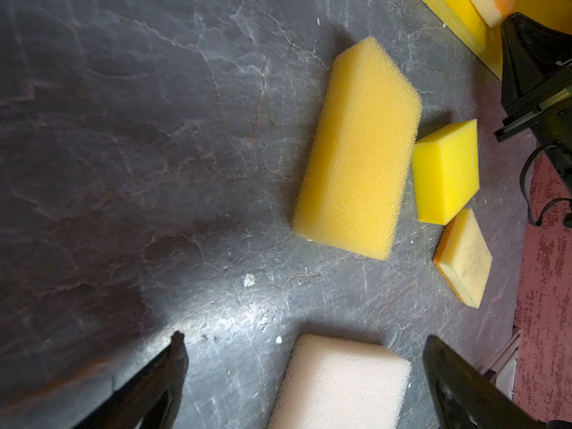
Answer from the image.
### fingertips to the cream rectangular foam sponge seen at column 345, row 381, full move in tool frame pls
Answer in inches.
1.0 inches to the right, 2.7 inches down and 1.1 inches forward to reach the cream rectangular foam sponge seen at column 345, row 381.

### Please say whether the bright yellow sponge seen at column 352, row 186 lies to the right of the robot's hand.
Yes

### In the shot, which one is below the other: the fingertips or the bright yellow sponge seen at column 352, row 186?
In the shot, the fingertips are below the bright yellow sponge seen at column 352, row 186.

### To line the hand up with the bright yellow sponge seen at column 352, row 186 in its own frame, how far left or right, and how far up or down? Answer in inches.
Aligning the claw with the bright yellow sponge seen at column 352, row 186 in the gripper's own frame takes 1.1 inches to the right and 1.5 inches up.

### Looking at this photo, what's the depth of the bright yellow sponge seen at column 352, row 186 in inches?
5.4 inches or so.

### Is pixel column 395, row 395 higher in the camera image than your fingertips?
No.

